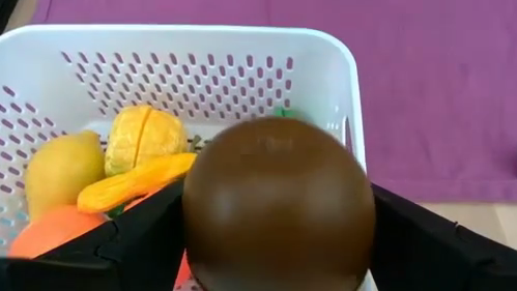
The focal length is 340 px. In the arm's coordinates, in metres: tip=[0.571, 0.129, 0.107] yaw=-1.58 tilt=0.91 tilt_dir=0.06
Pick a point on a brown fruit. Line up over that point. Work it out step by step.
Brown fruit: at (278, 199)
Going straight down, the gripper lands at: (274, 195)
Offset right in the image ≈ 0.001 m
Offset up in the image ≈ -0.017 m
Image right, in the arm's axes = (cos(yaw), sin(yaw)) = (cos(-1.58), sin(-1.58)) = (-0.009, -1.000)
Image up, in the arm's axes = (-sin(yaw), cos(yaw)) = (1.000, -0.009)
Move = offset right · image right + offset up · image up = 0.001 · (-0.009, -1.000) + (-0.017) · (1.000, -0.009) = (-0.017, -0.001) m
New position = tip + move = (0.571, 0.129) + (-0.017, -0.001) = (0.554, 0.128) m
Distance to move = √((-0.017)² + (-0.001)²) = 0.017 m
Lined up to begin with (within 0.02 m)? 0.017 < 0.02, so yes
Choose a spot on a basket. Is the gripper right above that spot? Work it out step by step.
Basket: at (55, 77)
Going straight down, the gripper lands at: (274, 195)
Offset right in the image ≈ -0.131 m
Offset up in the image ≈ 0.098 m
Image right, in the arm's axes = (cos(yaw), sin(yaw)) = (cos(-1.58), sin(-1.58)) = (-0.009, -1.000)
Image up, in the arm's axes = (-sin(yaw), cos(yaw)) = (1.000, -0.009)
Move = offset right · image right + offset up · image up = -0.131 · (-0.009, -1.000) + 0.098 · (1.000, -0.009) = (0.099, 0.130) m
New position = tip + move = (0.571, 0.129) + (0.099, 0.130) = (0.670, 0.259) m
Distance to move = √(0.099² + 0.130²) = 0.163 m
Lined up (within 0.02 m)? 0.163 ≥ 0.02, so no
